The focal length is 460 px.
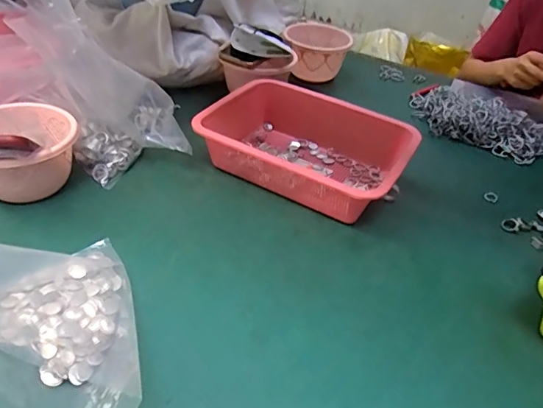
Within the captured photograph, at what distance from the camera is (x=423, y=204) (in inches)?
27.85

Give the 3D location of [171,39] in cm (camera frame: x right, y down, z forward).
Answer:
(-18.7, -30.9, 85.8)

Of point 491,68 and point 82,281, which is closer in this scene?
point 82,281

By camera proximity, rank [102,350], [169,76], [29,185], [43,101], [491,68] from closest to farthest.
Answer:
[102,350] → [29,185] → [43,101] → [169,76] → [491,68]

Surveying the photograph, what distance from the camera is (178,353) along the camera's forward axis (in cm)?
46.0

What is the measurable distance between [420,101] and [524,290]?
0.506 metres

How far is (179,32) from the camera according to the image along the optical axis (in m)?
0.881

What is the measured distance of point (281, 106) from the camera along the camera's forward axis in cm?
81.6

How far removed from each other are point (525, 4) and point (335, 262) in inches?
34.87

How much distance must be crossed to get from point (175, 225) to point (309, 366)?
10.03 inches

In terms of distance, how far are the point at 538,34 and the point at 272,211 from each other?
2.747 ft

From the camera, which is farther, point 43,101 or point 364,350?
point 43,101

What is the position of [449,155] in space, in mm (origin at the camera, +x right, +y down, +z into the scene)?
(326, -89, 835)

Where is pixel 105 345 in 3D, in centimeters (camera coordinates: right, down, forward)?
(-16.3, 13.9, 44.9)

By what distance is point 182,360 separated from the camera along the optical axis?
1.492ft

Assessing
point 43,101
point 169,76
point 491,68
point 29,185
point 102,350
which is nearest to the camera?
point 102,350

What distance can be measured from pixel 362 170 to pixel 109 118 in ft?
1.373

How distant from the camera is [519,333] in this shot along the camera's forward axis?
521 millimetres

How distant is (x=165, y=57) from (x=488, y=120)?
2.042 feet

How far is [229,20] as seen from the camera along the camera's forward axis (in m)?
0.954

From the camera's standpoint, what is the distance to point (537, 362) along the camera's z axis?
0.495 metres

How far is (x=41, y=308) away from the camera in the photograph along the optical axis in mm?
473

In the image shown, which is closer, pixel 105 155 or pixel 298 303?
pixel 298 303
